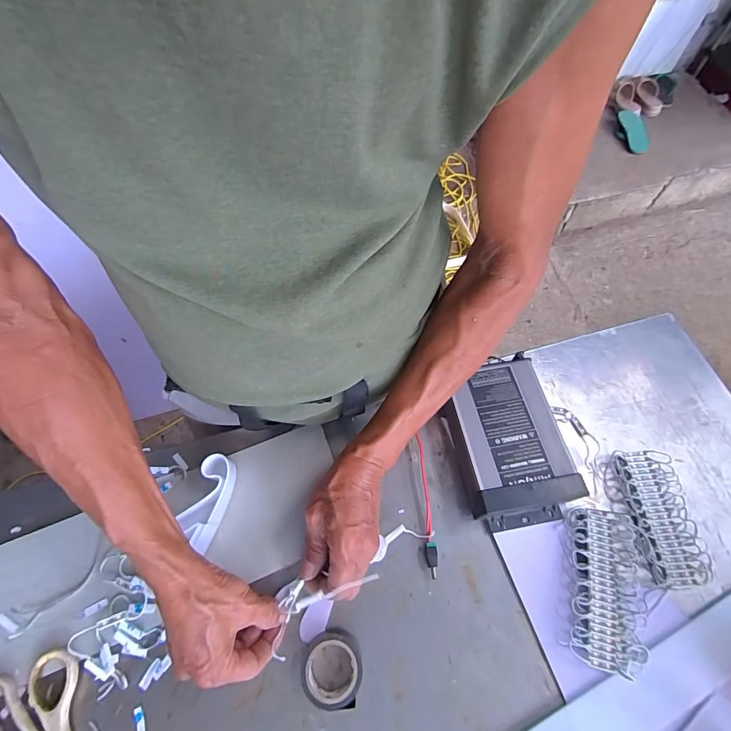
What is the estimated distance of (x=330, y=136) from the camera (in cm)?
19.4

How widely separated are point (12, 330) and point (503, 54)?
1.122 feet

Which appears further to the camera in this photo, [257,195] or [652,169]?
[652,169]

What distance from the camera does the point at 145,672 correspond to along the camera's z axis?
367mm

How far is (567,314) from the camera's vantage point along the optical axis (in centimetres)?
148.1

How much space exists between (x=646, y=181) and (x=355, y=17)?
195.7 centimetres

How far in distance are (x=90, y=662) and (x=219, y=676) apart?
15.5 cm

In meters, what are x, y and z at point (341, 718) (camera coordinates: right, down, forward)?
(-0.023, 0.325, 0.350)

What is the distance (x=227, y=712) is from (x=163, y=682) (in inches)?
2.68

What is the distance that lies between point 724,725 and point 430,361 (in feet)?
1.38

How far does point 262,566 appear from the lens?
16.09 inches

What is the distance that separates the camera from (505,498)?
15.13 inches

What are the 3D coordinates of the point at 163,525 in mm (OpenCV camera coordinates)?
(-165, 131, 312)

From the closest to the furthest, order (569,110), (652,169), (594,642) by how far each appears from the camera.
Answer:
(569,110) < (594,642) < (652,169)

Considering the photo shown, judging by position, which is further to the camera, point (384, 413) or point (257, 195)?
point (384, 413)

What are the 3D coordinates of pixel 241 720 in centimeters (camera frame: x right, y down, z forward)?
(-11.6, 33.2, 35.5)

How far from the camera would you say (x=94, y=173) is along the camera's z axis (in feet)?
0.62

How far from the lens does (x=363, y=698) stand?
0.36 meters

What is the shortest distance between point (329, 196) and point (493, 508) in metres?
0.32

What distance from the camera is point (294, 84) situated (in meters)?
0.17

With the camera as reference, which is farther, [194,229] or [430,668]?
[430,668]

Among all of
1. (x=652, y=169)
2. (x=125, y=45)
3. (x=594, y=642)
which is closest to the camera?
(x=125, y=45)

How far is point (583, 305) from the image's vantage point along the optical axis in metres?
1.48
